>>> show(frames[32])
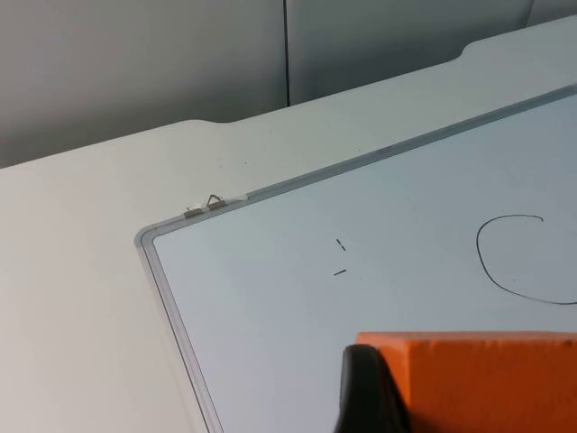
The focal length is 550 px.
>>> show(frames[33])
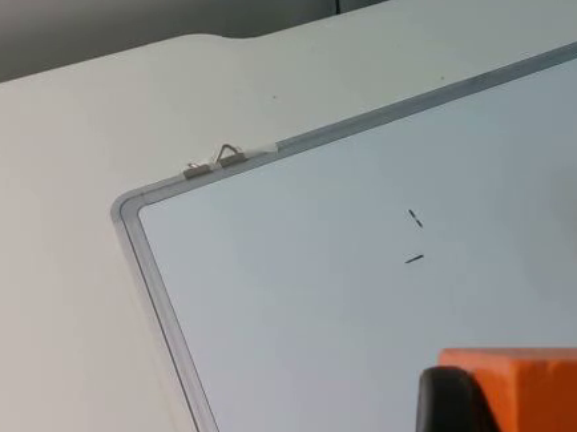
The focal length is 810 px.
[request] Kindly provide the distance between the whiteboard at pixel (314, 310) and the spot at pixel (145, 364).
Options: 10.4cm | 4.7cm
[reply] 10.4cm
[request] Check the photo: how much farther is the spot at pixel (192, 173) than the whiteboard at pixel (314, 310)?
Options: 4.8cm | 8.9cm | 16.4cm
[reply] 8.9cm
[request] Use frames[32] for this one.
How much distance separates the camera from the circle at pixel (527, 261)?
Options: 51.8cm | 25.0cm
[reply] 51.8cm
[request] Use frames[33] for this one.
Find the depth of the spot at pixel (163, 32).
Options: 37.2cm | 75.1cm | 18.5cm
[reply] 75.1cm
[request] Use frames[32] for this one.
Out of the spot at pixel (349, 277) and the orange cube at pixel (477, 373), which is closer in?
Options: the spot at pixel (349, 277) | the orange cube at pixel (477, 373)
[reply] the orange cube at pixel (477, 373)
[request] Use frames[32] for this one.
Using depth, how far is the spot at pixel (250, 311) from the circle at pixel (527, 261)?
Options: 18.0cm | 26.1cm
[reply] 26.1cm
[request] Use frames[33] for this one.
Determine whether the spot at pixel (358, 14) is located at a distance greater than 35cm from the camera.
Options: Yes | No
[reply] Yes
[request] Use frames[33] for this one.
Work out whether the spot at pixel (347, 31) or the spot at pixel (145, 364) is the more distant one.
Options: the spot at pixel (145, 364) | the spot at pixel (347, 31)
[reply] the spot at pixel (347, 31)
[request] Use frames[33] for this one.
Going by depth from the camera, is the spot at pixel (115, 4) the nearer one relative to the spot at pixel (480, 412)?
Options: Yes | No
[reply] No
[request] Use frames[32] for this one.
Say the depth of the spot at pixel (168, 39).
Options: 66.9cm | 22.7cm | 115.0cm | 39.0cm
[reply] 66.9cm
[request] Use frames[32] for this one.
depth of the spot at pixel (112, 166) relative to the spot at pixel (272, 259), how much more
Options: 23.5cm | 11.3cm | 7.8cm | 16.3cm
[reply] 11.3cm
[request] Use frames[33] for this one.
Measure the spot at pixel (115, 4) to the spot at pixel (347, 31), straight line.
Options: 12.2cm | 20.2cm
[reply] 20.2cm
